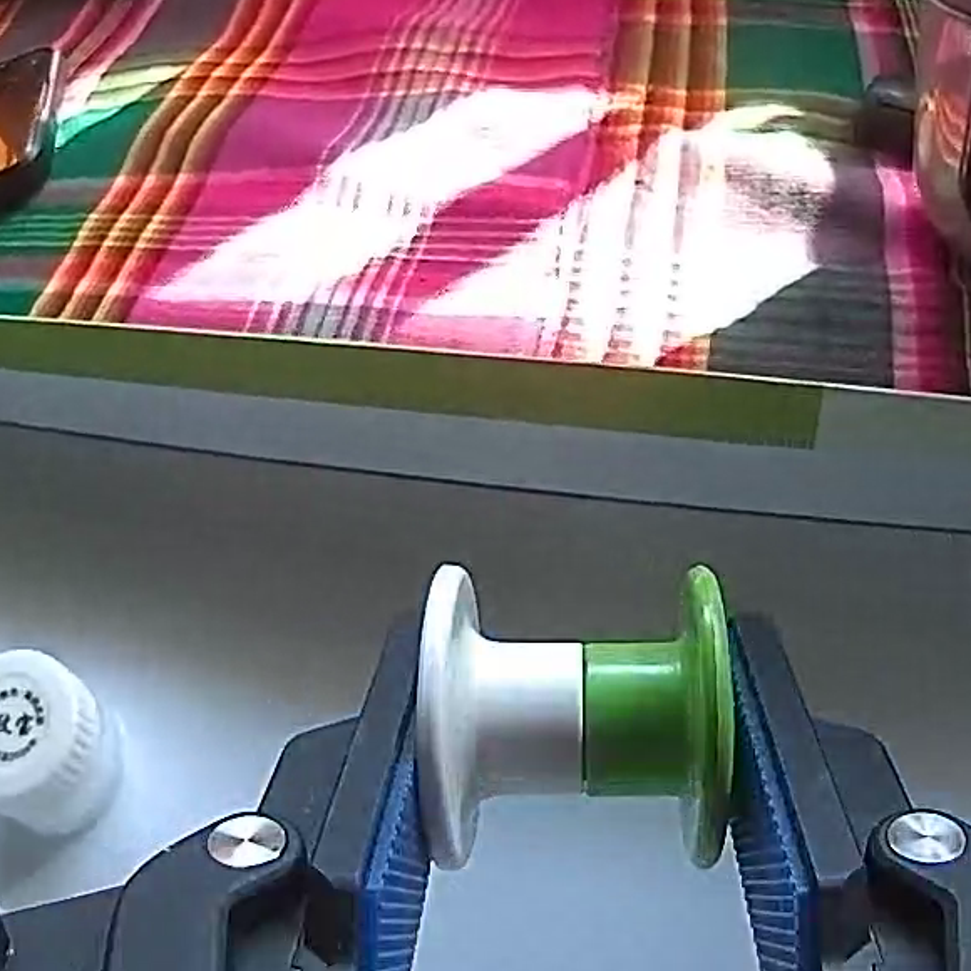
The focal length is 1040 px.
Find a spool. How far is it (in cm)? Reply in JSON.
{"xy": [499, 715], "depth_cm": 9.8}
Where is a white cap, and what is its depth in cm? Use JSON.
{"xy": [35, 745], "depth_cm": 13.7}
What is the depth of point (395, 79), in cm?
27.0
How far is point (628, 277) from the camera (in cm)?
21.5
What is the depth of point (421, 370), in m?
0.163
